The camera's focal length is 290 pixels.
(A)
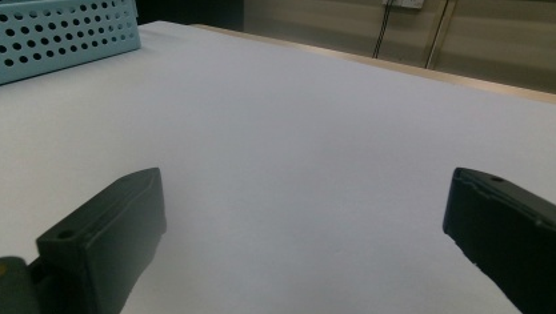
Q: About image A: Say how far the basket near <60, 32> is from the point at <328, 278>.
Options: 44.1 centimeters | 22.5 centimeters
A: 44.1 centimeters
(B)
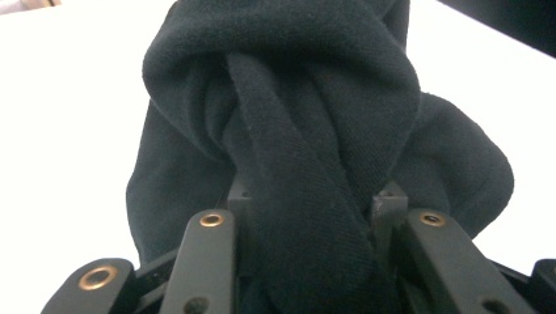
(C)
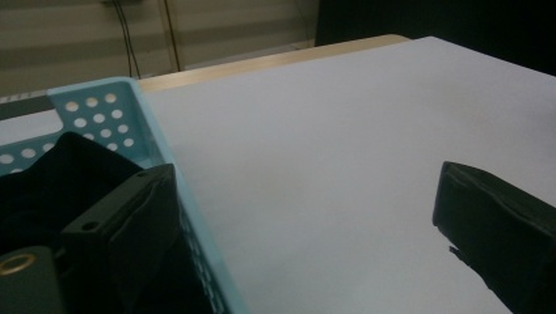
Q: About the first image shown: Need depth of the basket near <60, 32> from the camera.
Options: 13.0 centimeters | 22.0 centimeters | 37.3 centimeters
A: 37.3 centimeters
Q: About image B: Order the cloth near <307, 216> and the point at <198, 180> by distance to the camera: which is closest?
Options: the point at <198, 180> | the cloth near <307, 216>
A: the cloth near <307, 216>
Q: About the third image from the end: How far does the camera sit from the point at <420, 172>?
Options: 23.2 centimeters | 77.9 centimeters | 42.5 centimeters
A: 23.2 centimeters
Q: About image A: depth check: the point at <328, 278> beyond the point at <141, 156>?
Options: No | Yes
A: No
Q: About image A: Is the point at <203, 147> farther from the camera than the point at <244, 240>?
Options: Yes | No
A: Yes
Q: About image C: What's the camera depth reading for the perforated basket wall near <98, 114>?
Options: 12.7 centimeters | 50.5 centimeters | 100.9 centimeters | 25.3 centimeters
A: 25.3 centimeters
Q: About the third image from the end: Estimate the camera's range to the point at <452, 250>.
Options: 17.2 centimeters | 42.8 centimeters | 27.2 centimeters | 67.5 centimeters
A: 17.2 centimeters
